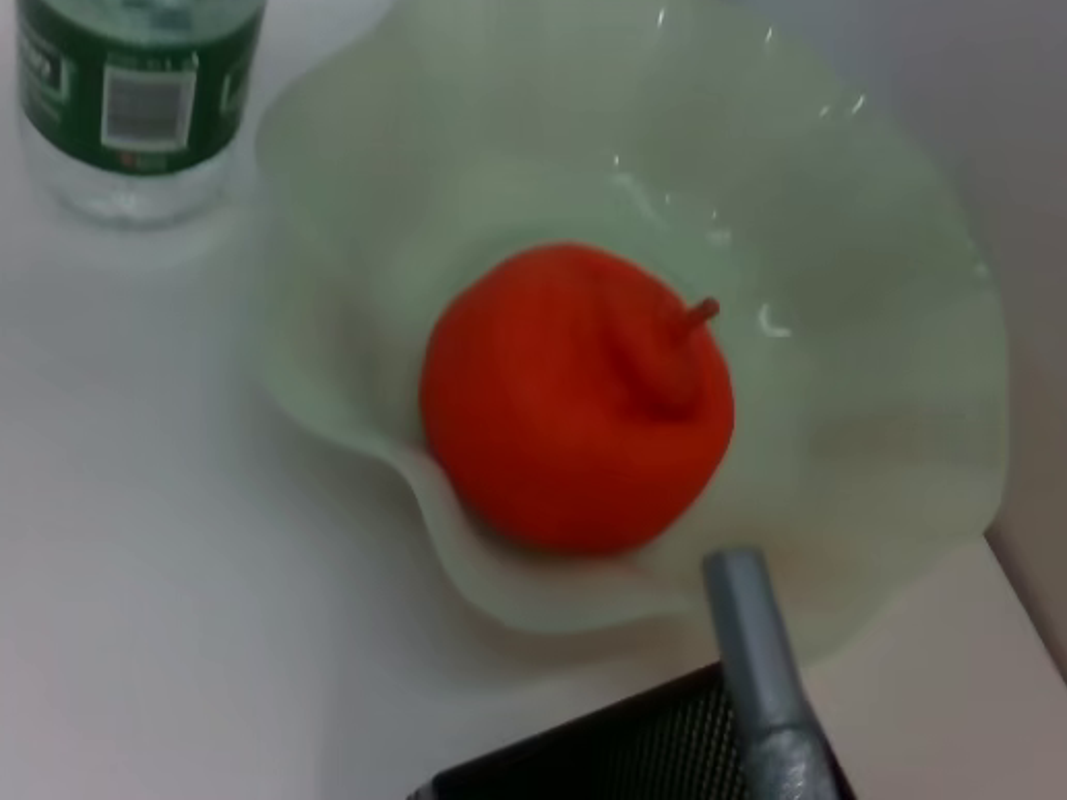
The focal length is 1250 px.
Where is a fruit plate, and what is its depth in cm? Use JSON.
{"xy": [621, 112], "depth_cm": 40.3}
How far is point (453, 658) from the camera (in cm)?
32.2
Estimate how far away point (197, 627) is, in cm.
30.6
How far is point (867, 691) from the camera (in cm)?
35.6
